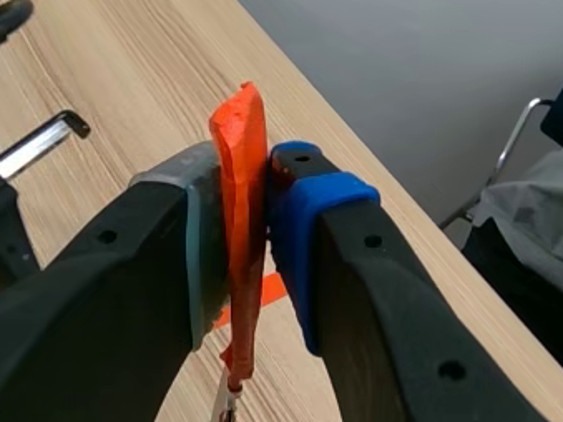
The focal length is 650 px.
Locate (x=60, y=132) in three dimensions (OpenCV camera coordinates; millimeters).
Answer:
(-93, -34, 277)

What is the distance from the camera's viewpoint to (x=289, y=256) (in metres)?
0.11

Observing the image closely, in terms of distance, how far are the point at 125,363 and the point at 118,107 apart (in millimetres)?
474

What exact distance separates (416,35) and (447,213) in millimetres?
381

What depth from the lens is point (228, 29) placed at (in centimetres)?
63.7

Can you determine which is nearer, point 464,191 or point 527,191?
point 527,191

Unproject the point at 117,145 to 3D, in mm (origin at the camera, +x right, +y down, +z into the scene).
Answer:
(-127, -52, 511)

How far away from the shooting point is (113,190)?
19.09 inches

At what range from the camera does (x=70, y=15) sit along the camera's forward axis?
1.945 ft

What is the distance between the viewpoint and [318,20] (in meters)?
0.93

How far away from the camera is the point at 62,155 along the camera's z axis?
0.49 meters

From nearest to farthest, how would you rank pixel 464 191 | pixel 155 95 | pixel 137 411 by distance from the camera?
pixel 137 411 < pixel 155 95 < pixel 464 191

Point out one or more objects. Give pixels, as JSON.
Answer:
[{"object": "orange clip", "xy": [238, 130]}]

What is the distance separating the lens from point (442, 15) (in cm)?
89.5

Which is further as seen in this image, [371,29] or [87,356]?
[371,29]

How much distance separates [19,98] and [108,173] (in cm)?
10.1

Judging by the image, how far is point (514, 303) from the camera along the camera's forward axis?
2.499ft

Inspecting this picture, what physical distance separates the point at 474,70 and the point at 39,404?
3.168 ft
